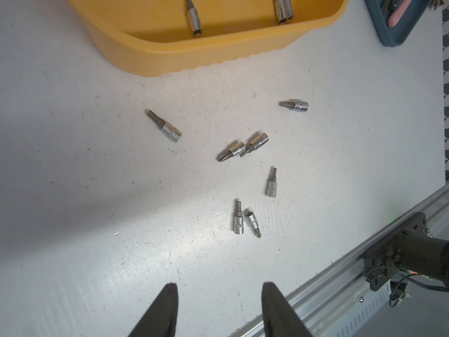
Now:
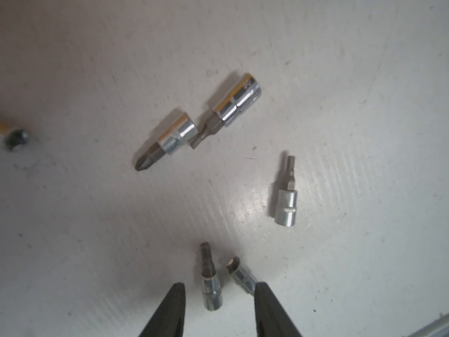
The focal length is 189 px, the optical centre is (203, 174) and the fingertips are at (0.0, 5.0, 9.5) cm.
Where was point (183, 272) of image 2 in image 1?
[225, 216]
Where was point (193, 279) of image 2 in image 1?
[229, 220]
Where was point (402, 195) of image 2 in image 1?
[313, 195]
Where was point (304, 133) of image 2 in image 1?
[279, 160]
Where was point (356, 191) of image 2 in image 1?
[297, 189]
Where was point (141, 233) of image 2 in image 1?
[211, 192]
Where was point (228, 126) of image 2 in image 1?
[254, 150]
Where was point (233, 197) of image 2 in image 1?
[250, 182]
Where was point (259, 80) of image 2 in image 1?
[268, 136]
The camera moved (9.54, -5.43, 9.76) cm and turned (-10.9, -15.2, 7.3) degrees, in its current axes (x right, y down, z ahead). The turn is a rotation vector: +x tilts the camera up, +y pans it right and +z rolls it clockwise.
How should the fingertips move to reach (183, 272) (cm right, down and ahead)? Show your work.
In image 1: (225, 216)
Lens distortion: small
With the camera's turn undone = (225, 216) rotated by (10.9, 15.2, -7.3) degrees = (281, 174)
Shift in x = 281 - 183 = 98 px
Pixels from centre = 281 - 203 = 78 px
Depth = (focal length * move right - pixels from centre * move ahead) / shift = (189 * 9.54 - 78 * 9.76) / 98 = (1803.06 - 761.28) / 98 = 1041.78 / 98 = 10.6 cm
Right of the camera ≈ -1.1 cm
Down from the camera ≈ 5.1 cm
Offset = (right, down, depth) - fingertips = (-1.1, 5.1, 10.6) - (0.0, 5.0, 9.5) = (-1.1, 0.1, 1.1) cm
Between the fingers? maybe
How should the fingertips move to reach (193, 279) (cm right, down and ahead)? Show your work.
In image 1: (229, 220)
Lens distortion: small
With the camera's turn undone = (229, 220) rotated by (10.9, 15.2, -7.3) degrees = (286, 178)
Shift in y = 178 - 279 = -101 px
Pixels from centre = 178 - 174 = 4 px
Depth = (focal length * move down - pixels from centre * move ahead) / shift = (189 * (-5.43) - 4 * 9.76) / (-101) = (-1026.27 - 39.04) / (-101) = -1065.31 / (-101) = 10.5 cm
Right of the camera ≈ -0.5 cm
Down from the camera ≈ 5.4 cm
Offset = (right, down, depth) - fingertips = (-0.5, 5.4, 10.5) - (0.0, 5.0, 9.5) = (-0.5, 0.4, 1.0) cm
Between the fingers? maybe
